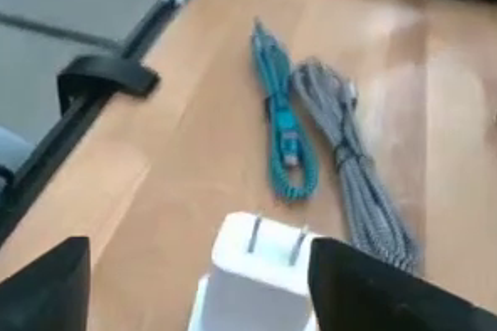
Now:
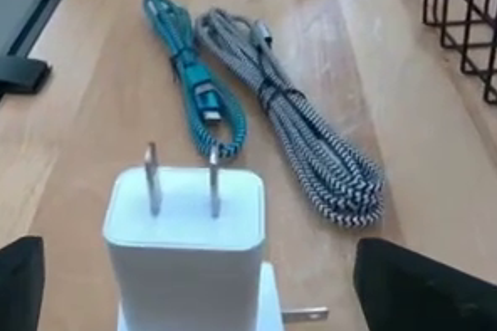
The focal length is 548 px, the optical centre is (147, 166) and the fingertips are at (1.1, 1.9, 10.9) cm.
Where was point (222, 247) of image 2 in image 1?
[292, 290]
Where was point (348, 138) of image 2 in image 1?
[401, 209]
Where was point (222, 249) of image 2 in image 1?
[291, 291]
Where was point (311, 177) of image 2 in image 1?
[362, 236]
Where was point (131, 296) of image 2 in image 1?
[213, 303]
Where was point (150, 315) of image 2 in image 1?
[221, 318]
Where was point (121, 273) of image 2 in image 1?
[212, 286]
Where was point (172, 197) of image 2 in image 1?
[265, 244]
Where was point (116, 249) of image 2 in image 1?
[216, 270]
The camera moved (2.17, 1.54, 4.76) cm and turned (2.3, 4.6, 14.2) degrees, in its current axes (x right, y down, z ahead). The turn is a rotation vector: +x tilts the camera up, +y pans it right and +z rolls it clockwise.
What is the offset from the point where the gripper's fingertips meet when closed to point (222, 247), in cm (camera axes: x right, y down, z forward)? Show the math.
In image 1: (292, 290)
Lens distortion: small
With the camera's turn undone = (292, 290) rotated by (-2.3, -4.6, -14.2) degrees = (275, 277)
Disparity in x = 275 - 222 = 53 px
Pixels from centre = 275 - 147 = 128 px
Depth = (focal length × move right - pixels from centre × move ahead) / disparity = (548 × 2.17 - 128 × 4.76) / 53 = (1189.16 - 609.28) / 53 = 579.88 / 53 = 10.9 cm
Right of the camera = (x - centre x) × depth / focal length = (222 - 147) × 10.9 / 548 = 1.5 cm
Down from the camera = (y - centre y) × depth / focal length = (247 - 166) × 10.9 / 548 = 1.6 cm
Offset = (right, down, depth) - fingertips = (1.5, 1.6, 10.9) - (1.1, 1.9, 10.9) = (0.4, -0.3, 0.0) cm
Between the fingers? yes
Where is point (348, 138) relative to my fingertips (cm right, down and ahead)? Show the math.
In image 1: (401, 209)
Lens distortion: small
With the camera's turn undone = (401, 209) rotated by (-2.3, -4.6, -14.2) degrees = (355, 173)
Disparity in y = 173 - 138 = 35 px
Pixels from centre = 173 - 166 = 7 px
Depth = (focal length × move down - pixels from centre × move ahead) / disparity = (548 × 1.54 - 7 × 4.76) / 35 = (843.92 - 33.32) / 35 = 810.6 / 35 = 23.2 cm
Right of the camera = (x - centre x) × depth / focal length = (348 - 147) × 23.2 / 548 = 8.5 cm
Down from the camera = (y - centre y) × depth / focal length = (138 - 166) × 23.2 / 548 = -1.2 cm
Offset = (right, down, depth) - fingertips = (8.5, -1.2, 23.2) - (1.1, 1.9, 10.9) = (7.4, -3.1, 12.3) cm
Between the fingers? no
